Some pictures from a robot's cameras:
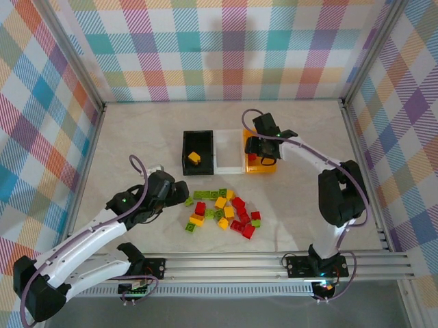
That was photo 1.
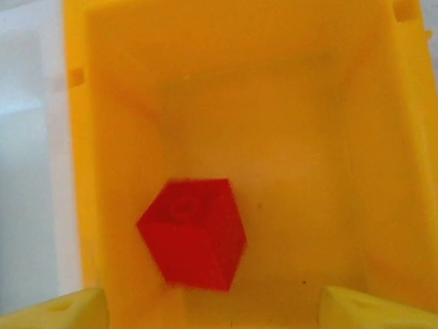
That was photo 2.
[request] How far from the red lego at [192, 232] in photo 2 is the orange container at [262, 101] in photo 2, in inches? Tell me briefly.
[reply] Best guess: 3.5 inches.
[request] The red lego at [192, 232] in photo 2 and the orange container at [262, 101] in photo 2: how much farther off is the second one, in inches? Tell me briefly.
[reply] It's 2.2 inches deeper.
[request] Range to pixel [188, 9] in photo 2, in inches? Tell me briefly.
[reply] I'd say 5.2 inches.
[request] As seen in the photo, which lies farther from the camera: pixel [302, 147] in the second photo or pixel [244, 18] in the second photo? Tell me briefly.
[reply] Looks like pixel [302, 147] in the second photo.
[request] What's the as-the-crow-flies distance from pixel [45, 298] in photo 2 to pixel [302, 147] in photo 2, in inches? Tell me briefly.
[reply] It's about 7.0 inches.
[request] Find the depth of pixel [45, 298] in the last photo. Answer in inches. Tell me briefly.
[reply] It's about 7.8 inches away.
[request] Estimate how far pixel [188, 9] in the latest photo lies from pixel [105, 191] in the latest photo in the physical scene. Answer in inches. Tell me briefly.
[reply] roughly 3.0 inches
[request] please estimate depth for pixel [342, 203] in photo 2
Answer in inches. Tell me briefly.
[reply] 6.8 inches from the camera.
